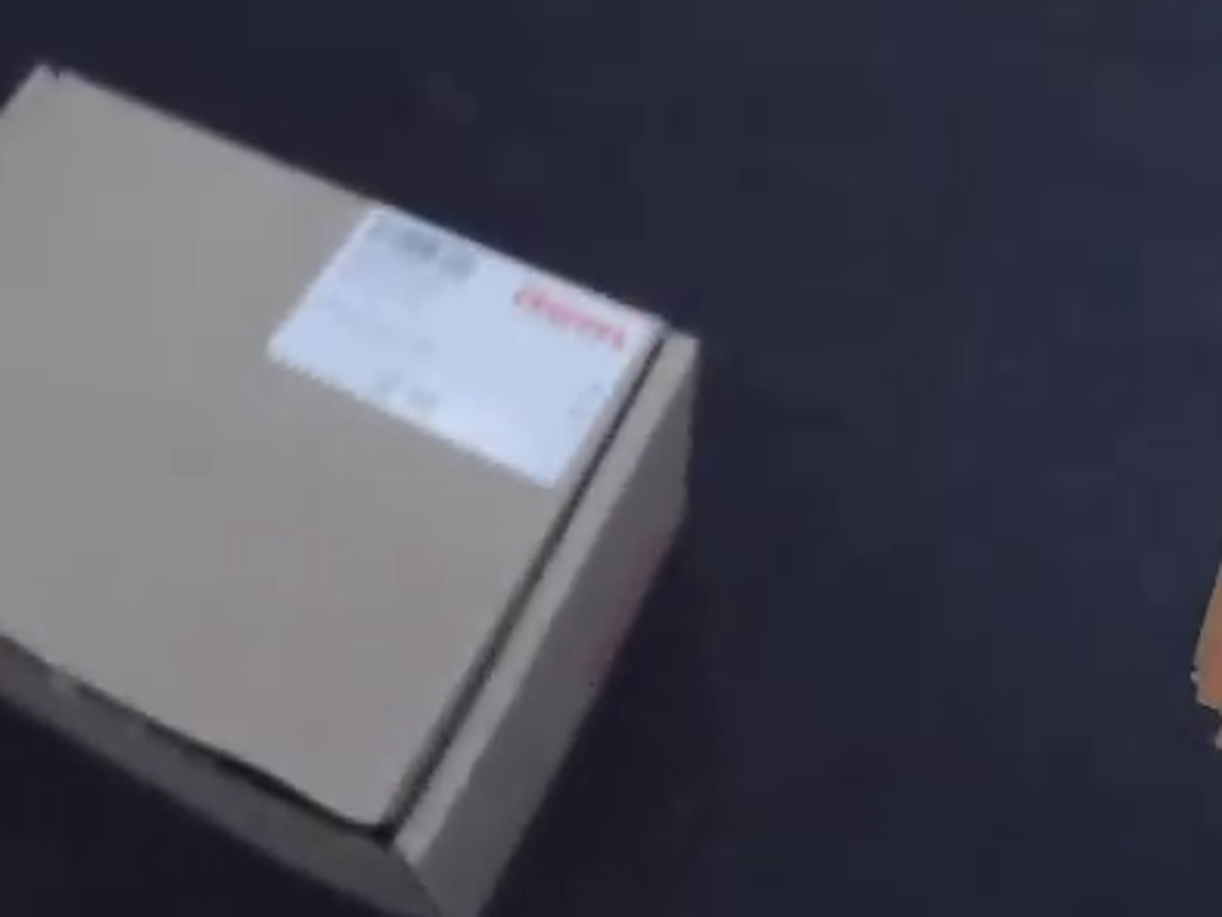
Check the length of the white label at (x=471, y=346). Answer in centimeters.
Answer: 6.7 cm
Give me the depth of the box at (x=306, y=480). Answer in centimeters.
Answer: 33.6 cm
